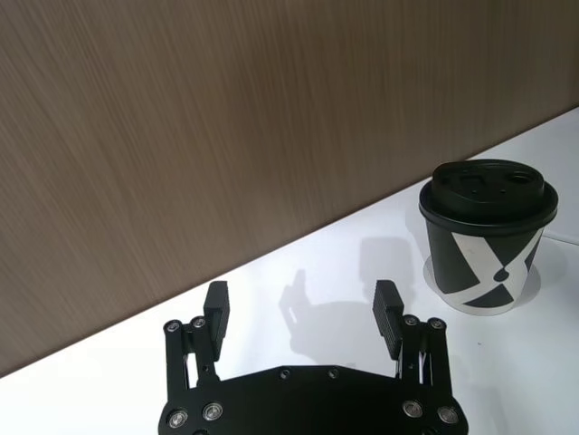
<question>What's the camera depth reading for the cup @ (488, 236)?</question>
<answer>~0.226 m</answer>
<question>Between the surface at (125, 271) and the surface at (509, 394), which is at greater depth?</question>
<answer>the surface at (125, 271)</answer>
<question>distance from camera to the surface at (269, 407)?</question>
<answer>~0.110 m</answer>
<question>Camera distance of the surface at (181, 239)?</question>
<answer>~0.369 m</answer>
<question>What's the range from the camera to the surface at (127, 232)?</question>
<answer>~0.341 m</answer>
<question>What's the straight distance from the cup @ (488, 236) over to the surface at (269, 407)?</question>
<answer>~0.183 m</answer>
